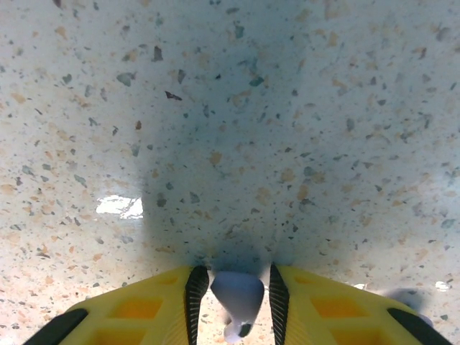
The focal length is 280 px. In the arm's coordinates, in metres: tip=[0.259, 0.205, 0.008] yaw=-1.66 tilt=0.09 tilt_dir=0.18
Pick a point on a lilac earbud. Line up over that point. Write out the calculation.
Lilac earbud: pixel (238, 291)
Where the gripper would land: (235, 279)
Error right in the image ≈ 0.001 m
Error up in the image ≈ 0.002 m
Image right, in the arm's axes = (cos(yaw), sin(yaw)) = (cos(-1.66), sin(-1.66)) = (-0.089, -0.996)
Image up, in the arm's axes = (-sin(yaw), cos(yaw)) = (0.996, -0.089)
Move = error right * image right + error up * image up = 0.001 * (-0.089, -0.996) + 0.002 * (0.996, -0.089) = (0.002, -0.001) m
New position = tip + move = (0.259, 0.205) + (0.002, -0.001) = (0.261, 0.204) m
Length of the move = sqrt(0.002^2 + (-0.001)^2) = 0.002 m
Lined up already (within 0.02 m)? 0.002 < 0.02, so yes
